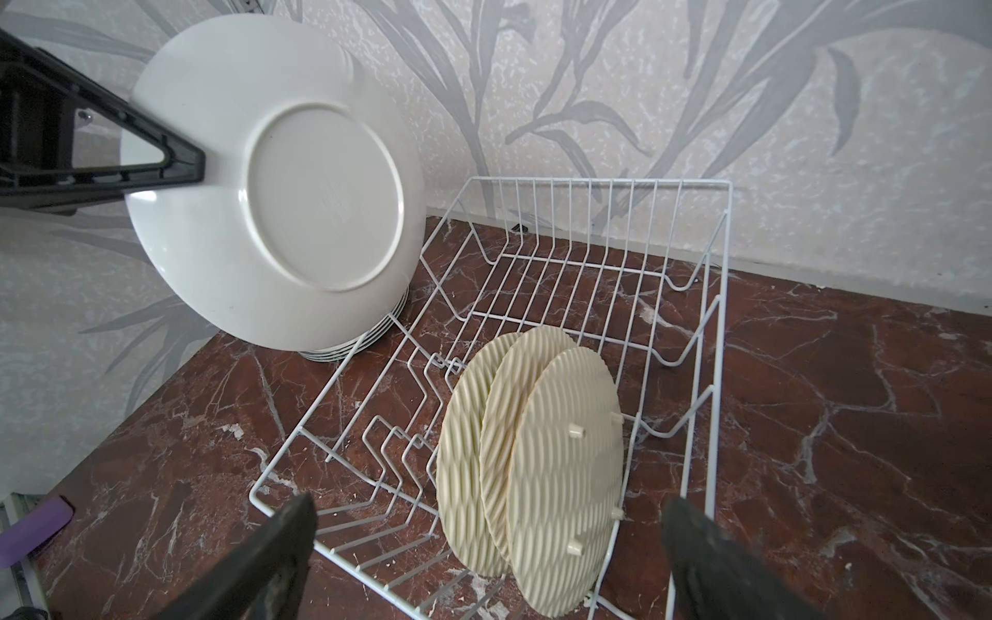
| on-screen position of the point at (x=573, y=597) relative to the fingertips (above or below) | below |
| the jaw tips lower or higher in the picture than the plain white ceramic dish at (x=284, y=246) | lower |
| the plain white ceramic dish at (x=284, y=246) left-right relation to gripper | left |
